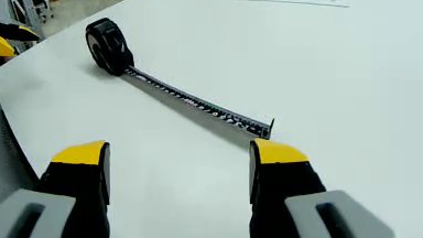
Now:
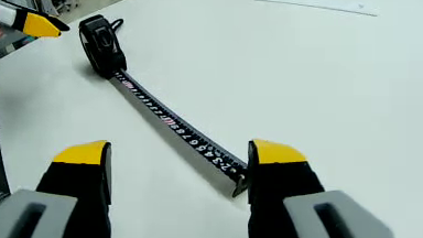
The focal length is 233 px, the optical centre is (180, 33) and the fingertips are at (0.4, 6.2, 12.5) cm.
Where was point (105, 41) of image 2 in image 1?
[115, 40]
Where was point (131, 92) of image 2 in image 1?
[146, 85]
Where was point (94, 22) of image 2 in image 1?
[103, 24]
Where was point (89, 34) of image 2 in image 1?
[99, 35]
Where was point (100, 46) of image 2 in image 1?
[111, 46]
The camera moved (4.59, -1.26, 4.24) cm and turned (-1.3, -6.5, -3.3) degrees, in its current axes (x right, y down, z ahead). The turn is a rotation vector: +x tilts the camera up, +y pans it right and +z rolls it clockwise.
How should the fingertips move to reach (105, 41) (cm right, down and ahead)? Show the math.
Same point in image 1: (115, 40)
Lens distortion: small
Corrected for the turn = (115, 40) rotated by (1.3, 6.5, 3.3) degrees = (143, 32)
Parallax in x = 143 - 105 = 38 px
Pixels from centre = 143 - 180 = -37 px
Depth = (focal length × move right - pixels from centre × move ahead) / parallax = (233 × 4.59 - (-37) × 4.24) / 38 = (1069.47 - (-156.88)) / 38 = 1226.35 / 38 = 32.3 cm
Right of the camera ≈ -10.9 cm
Down from the camera ≈ 1.1 cm
From the fingertips = (right, down, depth) - fingertips = (-10.9, 1.1, 32.3) - (0.4, 6.2, 12.5) = (-11.3, -5.1, 19.8) cm
Between the fingers? no
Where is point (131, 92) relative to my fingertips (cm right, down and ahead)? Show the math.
Same point in image 1: (146, 85)
Lens distortion: small
Corrected for the turn = (146, 85) rotated by (1.3, 6.5, 3.3) degrees = (170, 78)
Parallax in x = 170 - 131 = 39 px
Pixels from centre = 170 - 180 = -10 px
Depth = (focal length × move right - pixels from centre × move ahead) / parallax = (233 × 4.59 - (-10) × 4.24) / 39 = (1069.47 - (-42.4)) / 39 = 1111.87 / 39 = 28.5 cm
Right of the camera ≈ -6.2 cm
Down from the camera ≈ 7.4 cm
From the fingertips = (right, down, depth) - fingertips = (-6.2, 7.4, 28.5) - (0.4, 6.2, 12.5) = (-6.6, 1.2, 16.0) cm
Between the fingers? no
